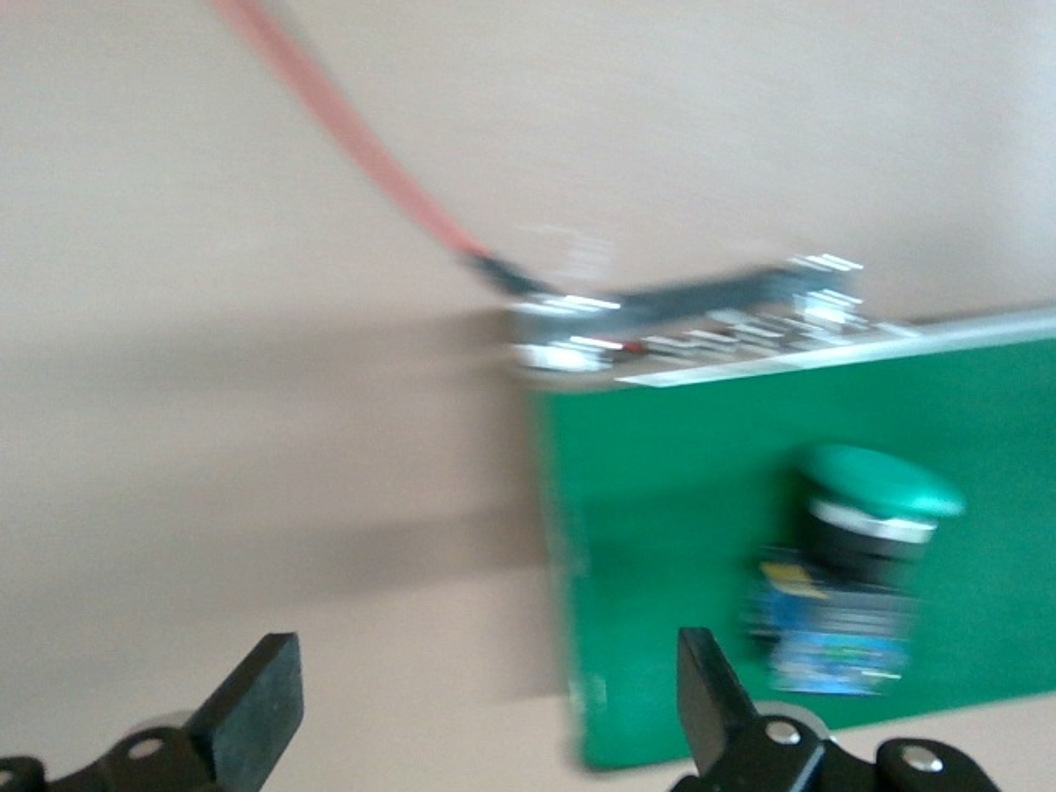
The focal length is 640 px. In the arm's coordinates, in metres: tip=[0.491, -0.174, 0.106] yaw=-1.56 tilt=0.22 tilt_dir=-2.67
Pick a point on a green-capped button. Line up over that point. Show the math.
Green-capped button: at (875, 482)
Going straight down, the gripper lands at: (480, 473)
Gap right in the picture: about 0.124 m
Gap up in the picture: about 0.023 m
Picture right, in the arm's axes = (cos(yaw), sin(yaw)) = (cos(-1.56), sin(-1.56)) = (0.011, -1.000)
Picture up, in the arm's axes = (-sin(yaw), cos(yaw)) = (1.000, 0.011)
Move = gap right * picture right + gap up * picture up = 0.124 * (0.011, -1.000) + 0.023 * (1.000, 0.011) = (0.024, -0.124) m
New position = tip + move = (0.491, -0.174) + (0.024, -0.124) = (0.515, -0.298) m
Distance to move = sqrt(0.024^2 + (-0.124)^2) = 0.126 m
Lined up to begin with (within 0.02 m)? 0.126 >= 0.02, so no
